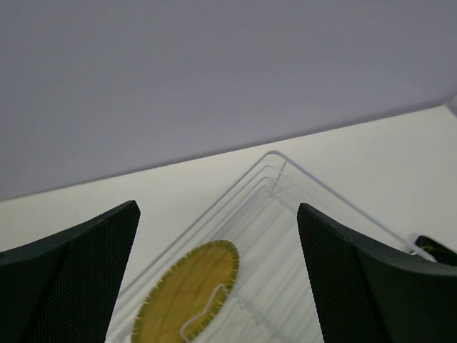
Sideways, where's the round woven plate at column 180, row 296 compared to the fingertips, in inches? 2.3 in to the left, more or less.
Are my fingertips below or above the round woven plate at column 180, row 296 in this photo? In the photo, the fingertips are above the round woven plate at column 180, row 296.
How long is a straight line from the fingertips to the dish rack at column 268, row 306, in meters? I'd put it at 0.373 m.
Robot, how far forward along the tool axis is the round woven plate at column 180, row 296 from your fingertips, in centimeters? The round woven plate at column 180, row 296: 2.7 cm.
